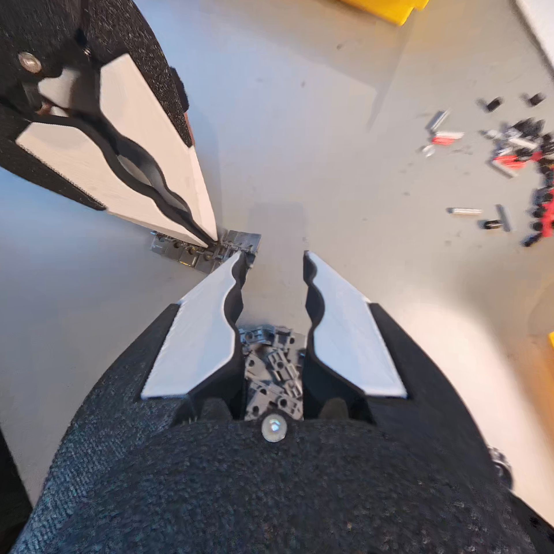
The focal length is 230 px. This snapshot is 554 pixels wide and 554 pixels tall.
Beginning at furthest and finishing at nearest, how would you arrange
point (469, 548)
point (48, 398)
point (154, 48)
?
point (48, 398) → point (154, 48) → point (469, 548)

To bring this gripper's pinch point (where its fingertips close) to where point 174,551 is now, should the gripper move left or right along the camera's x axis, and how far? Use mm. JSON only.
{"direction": "left", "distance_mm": 16}

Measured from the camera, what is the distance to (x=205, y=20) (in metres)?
0.201

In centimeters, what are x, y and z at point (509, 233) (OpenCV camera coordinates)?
(19.9, -3.7, 19.9)

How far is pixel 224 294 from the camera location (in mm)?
98

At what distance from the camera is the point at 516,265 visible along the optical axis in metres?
0.196

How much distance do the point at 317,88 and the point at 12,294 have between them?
291mm

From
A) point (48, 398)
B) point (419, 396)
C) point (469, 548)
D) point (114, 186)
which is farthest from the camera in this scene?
point (48, 398)

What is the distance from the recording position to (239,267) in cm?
11.9

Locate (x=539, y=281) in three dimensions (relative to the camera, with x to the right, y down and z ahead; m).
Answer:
(0.222, 0.004, 0.196)

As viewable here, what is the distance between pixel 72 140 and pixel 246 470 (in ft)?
0.489

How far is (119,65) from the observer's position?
100mm

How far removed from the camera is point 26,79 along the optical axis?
3.65 inches

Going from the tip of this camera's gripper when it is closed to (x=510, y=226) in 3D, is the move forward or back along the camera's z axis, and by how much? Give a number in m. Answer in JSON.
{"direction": "forward", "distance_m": 0.044}

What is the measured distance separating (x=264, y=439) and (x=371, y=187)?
7.91 inches

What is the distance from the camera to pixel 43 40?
0.283ft

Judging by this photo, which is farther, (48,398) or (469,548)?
(48,398)

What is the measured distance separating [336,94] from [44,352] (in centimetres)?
30.8

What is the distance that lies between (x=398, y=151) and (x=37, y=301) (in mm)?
310

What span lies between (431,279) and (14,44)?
26.1cm

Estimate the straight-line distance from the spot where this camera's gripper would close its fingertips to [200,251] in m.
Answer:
0.066

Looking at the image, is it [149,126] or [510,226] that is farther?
[510,226]

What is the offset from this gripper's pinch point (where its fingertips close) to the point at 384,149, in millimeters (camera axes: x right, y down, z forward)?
(93, -95, 47)

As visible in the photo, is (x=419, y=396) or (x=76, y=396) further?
(x=76, y=396)

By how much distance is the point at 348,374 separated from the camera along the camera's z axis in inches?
2.64

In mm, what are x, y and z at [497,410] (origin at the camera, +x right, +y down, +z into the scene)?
(174, 105, 183)

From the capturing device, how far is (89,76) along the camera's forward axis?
0.112 metres
